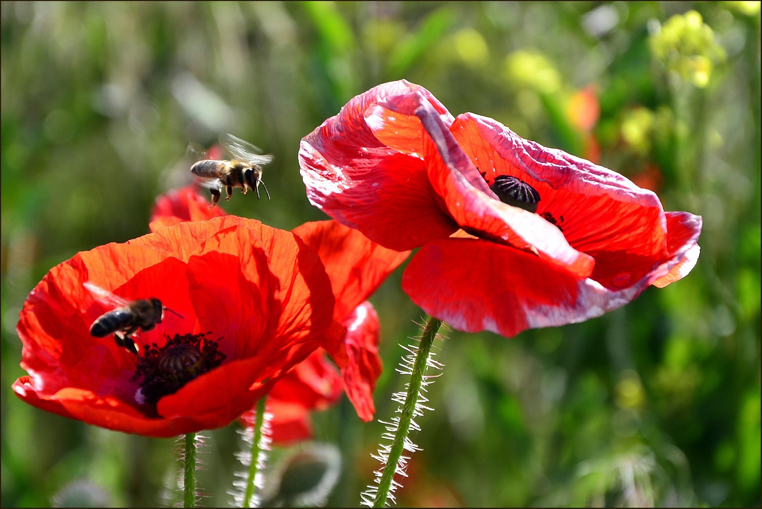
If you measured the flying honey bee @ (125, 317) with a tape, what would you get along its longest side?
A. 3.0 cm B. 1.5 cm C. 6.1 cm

B

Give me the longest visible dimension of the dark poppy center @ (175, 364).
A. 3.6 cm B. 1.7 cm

B

